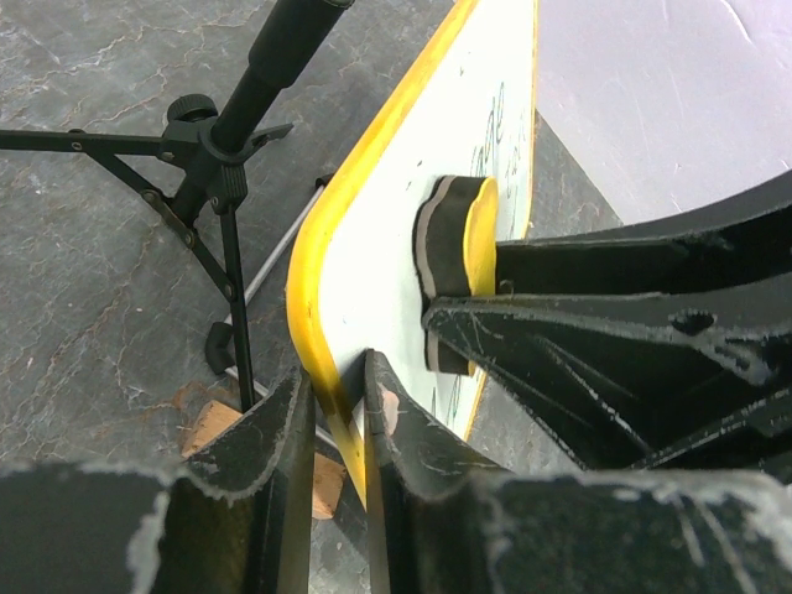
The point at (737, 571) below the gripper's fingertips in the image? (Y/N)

Y

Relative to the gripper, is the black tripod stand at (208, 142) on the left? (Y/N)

Y

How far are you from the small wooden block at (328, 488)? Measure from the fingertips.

~12.5 centimetres

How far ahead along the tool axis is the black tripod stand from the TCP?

~10.5 centimetres

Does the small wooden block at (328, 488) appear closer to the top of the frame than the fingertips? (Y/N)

N

